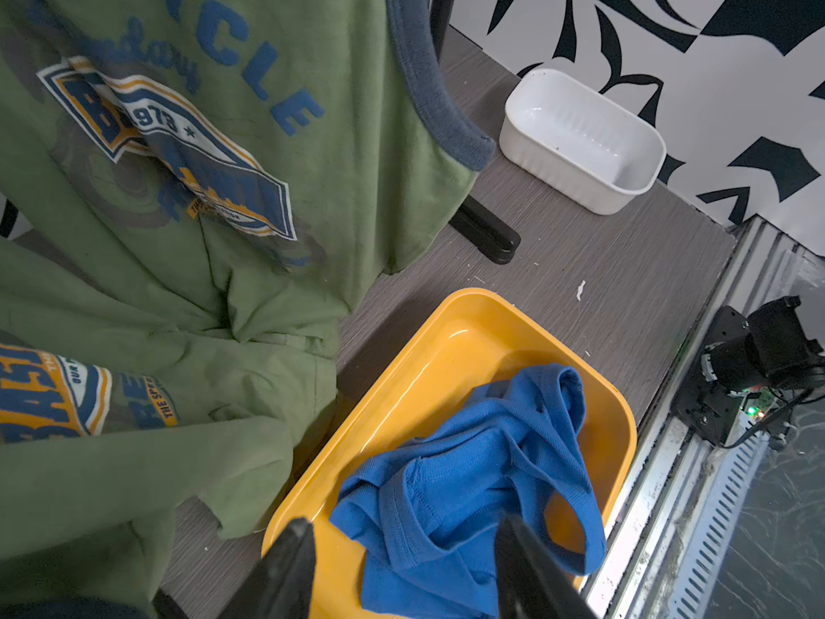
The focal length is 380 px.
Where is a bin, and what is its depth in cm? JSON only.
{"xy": [549, 158], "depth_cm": 57.4}
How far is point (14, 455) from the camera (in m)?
0.111
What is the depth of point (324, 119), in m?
0.195
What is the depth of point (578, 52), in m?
0.670
